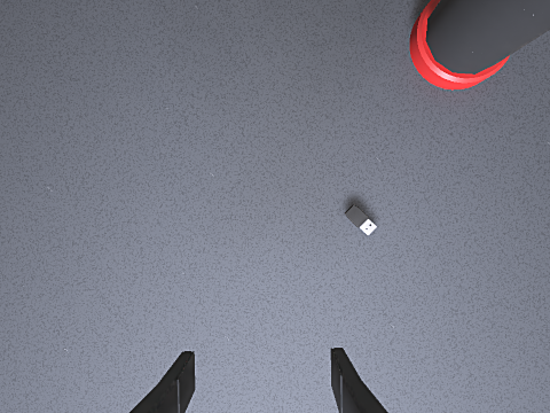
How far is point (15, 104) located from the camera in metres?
0.308

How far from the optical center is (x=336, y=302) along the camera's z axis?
29.9 centimetres

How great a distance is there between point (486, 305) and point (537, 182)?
13.1 cm

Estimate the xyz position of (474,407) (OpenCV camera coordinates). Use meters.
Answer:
(0.201, 0.202, 0.296)

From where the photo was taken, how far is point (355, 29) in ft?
0.961

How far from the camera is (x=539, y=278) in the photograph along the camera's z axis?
291 millimetres

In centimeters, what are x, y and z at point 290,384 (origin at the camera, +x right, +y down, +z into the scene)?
(1.6, 18.2, 30.2)

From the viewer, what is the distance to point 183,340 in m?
0.306

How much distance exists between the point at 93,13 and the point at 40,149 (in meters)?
0.148

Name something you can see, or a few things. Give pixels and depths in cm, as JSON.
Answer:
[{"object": "plug", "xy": [360, 219], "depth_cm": 28.8}]

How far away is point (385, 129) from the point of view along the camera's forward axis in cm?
29.4

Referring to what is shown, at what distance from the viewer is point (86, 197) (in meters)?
0.307

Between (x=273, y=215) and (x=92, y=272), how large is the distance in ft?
0.640

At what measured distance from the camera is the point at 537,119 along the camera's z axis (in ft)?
0.944
